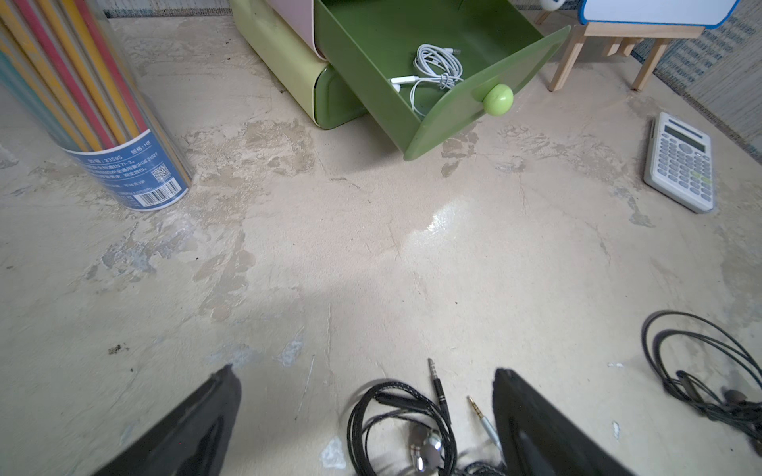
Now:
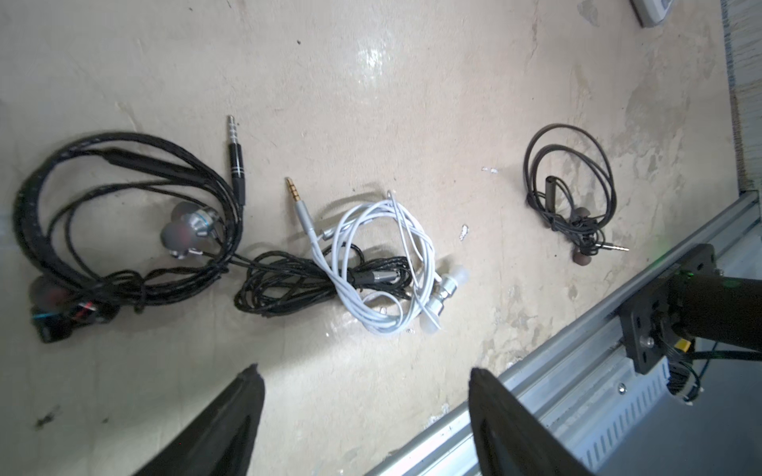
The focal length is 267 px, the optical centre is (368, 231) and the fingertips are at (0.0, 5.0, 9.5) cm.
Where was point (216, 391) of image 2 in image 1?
out of view
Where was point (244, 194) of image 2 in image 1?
[449, 415]
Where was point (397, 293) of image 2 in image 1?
out of view
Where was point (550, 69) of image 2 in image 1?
[629, 269]
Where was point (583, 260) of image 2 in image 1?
out of view
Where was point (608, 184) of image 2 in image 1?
[749, 363]
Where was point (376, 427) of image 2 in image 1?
out of view
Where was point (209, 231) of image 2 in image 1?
[441, 449]
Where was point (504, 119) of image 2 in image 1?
[609, 319]
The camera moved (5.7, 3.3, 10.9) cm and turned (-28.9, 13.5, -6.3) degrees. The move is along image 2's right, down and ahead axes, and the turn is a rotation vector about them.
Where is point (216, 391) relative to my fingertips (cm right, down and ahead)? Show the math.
In image 1: out of view, so can't triangulate
Depth by eye ≈ 12.8 cm
Right of the camera ≈ -7.3 cm
Down from the camera ≈ 7.2 cm
From the fingertips = (right, down, depth) - fingertips = (-7.3, 7.2, 12.8) - (0.0, 5.0, 9.5) = (-7.3, 2.2, 3.3) cm
Between the fingers? no
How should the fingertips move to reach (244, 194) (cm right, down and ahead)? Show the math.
In image 1: (449, 415)
Lens distortion: small
With the camera's turn undone = (449, 415) rotated by (28.9, -13.5, 6.3) degrees = (365, 257)
Disparity in x = 365 - 244 = 121 px
Pixels from centre = 365 - 368 = -3 px
Depth = (focal length × move right - pixels from centre × move ahead) / disparity = (267 × 5.7 - (-3) × 10.9) / 121 = (1521.9 - (-32.7)) / 121 = 1554.6 / 121 = 12.8 cm
Right of the camera ≈ -6.0 cm
Down from the camera ≈ -1.6 cm
From the fingertips = (right, down, depth) - fingertips = (-6.0, -1.6, 12.8) - (0.0, 5.0, 9.5) = (-6.0, -6.6, 3.3) cm
Between the fingers? no
